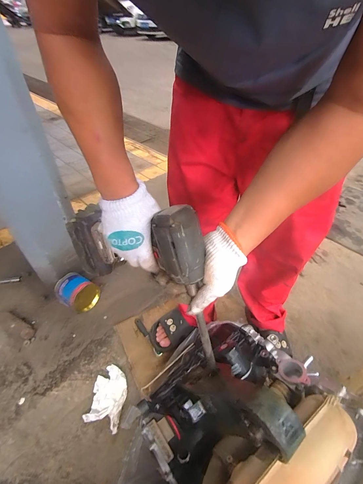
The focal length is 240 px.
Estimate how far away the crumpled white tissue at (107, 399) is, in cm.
74.2
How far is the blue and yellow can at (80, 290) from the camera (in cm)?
91.6
